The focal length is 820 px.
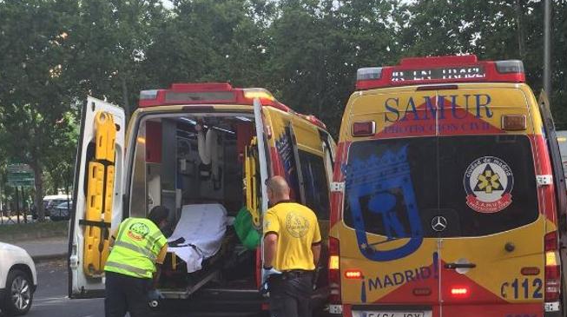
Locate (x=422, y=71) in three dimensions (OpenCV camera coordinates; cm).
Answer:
(117, -73, 679)

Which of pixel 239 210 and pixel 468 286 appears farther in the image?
pixel 239 210

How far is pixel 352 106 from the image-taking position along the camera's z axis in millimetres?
6707

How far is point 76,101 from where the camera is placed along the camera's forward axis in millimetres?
31235

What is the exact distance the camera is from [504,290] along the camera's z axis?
621 cm

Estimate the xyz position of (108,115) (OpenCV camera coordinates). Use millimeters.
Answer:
(-1812, -442, 8664)

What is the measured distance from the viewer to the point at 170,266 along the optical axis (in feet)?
28.1

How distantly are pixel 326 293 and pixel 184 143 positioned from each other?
2632 mm

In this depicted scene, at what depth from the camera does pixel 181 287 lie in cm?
846

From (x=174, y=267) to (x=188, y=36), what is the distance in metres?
23.9

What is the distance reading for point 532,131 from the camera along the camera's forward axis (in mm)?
6270

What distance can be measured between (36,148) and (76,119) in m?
1.93

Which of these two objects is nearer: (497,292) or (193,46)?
(497,292)

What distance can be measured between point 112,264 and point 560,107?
1227 centimetres

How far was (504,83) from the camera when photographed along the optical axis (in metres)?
6.54

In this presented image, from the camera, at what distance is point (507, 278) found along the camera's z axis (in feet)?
20.4

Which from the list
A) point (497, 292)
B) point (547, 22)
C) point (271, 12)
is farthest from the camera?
point (271, 12)

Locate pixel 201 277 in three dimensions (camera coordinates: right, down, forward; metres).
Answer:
(-0.86, 1.26, 8.67)

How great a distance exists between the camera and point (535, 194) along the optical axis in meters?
6.19

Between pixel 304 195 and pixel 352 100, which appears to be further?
pixel 304 195

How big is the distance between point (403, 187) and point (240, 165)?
13.6 ft

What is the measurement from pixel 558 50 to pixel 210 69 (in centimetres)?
1743

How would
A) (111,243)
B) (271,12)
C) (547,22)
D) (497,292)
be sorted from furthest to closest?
(271,12) → (547,22) → (111,243) → (497,292)
